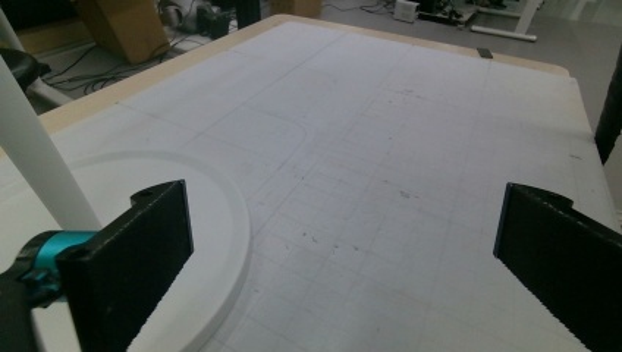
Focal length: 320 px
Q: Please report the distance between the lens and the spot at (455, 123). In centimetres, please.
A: About 36.6cm from the camera.
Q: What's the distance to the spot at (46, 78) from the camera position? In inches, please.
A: 64.3in.
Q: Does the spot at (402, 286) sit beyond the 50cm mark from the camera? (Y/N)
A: N
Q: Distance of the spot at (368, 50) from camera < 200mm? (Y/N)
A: N
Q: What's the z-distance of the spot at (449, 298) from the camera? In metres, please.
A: Close to 0.203m.
